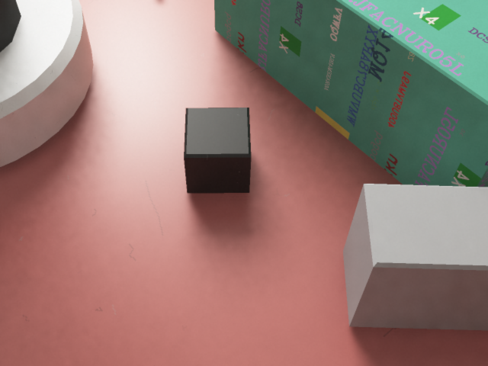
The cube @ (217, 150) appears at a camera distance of 25 centimeters.
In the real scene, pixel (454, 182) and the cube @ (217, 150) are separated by 10 centimeters, point to point.
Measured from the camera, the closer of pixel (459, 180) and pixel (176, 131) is pixel (459, 180).
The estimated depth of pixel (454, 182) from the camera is 25 centimeters.
